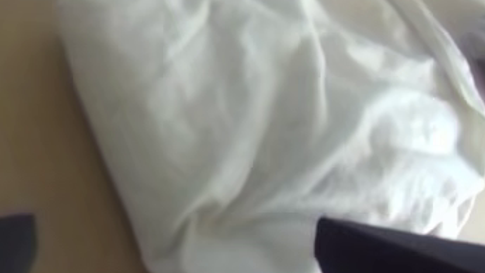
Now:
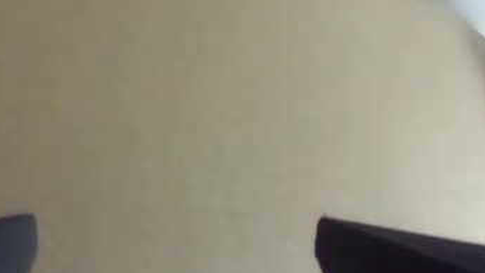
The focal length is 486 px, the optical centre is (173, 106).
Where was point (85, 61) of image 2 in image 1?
out of view
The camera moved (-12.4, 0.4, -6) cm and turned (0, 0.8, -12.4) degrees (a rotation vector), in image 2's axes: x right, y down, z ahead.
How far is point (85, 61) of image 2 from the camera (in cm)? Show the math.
Same point in image 1: out of view, so can't triangulate
Depth by eye ≈ 26.3 cm
